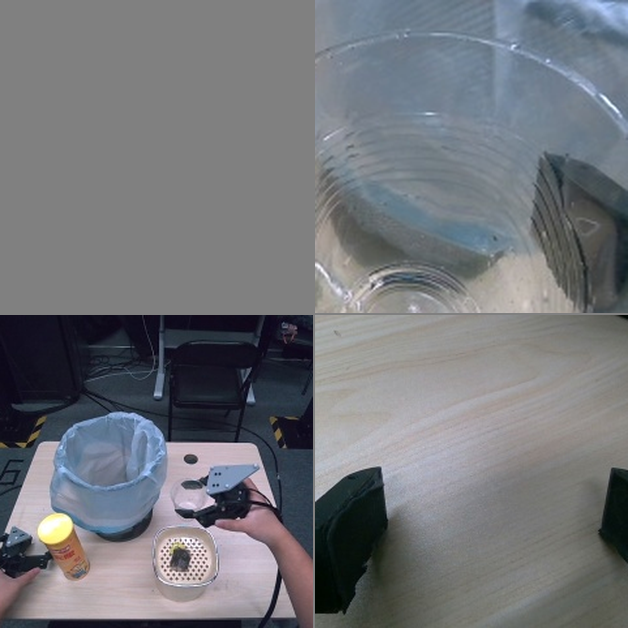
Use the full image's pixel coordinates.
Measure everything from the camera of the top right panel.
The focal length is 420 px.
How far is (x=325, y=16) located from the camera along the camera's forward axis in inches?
7.71

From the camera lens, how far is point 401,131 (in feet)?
0.482

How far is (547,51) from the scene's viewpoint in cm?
15.5

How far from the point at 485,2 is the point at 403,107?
0.047 metres

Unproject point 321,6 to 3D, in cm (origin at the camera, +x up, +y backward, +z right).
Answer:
(7.3, -19.6, -7.3)

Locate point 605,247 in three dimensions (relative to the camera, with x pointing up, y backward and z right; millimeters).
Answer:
(-20, -99, 28)

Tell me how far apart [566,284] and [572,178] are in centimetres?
2.8

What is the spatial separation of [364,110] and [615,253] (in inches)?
3.18

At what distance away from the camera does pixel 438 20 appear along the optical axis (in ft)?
0.528

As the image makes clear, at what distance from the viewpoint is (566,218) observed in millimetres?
120

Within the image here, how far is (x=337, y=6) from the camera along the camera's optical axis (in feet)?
0.612

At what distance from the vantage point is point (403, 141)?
151 mm

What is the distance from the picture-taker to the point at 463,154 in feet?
0.512

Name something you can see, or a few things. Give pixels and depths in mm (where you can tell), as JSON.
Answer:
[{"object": "clear cup", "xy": [452, 214]}, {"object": "bin liner", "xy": [597, 20], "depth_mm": 149}]
